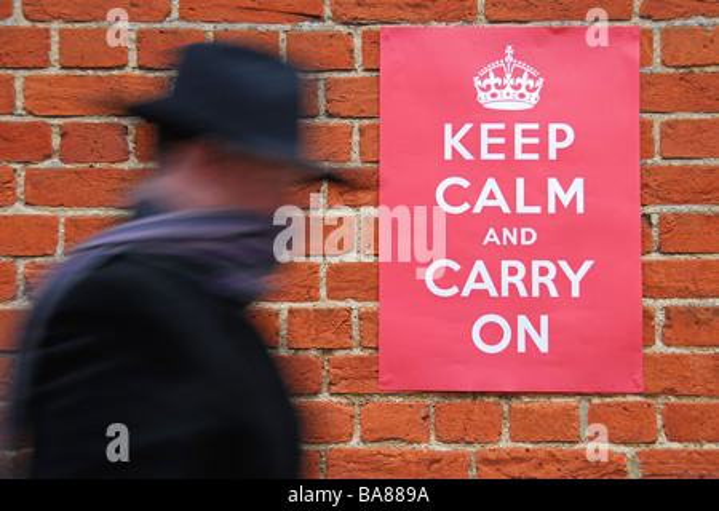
What's the physical length of the brick seen at (547, 463)? -> roughly 0.25 metres
What's the physical length of the red poster seen at (510, 209)? -> roughly 0.61 metres
Estimate the camera's range to the brick seen at (547, 463). -> roughly 1.68 metres
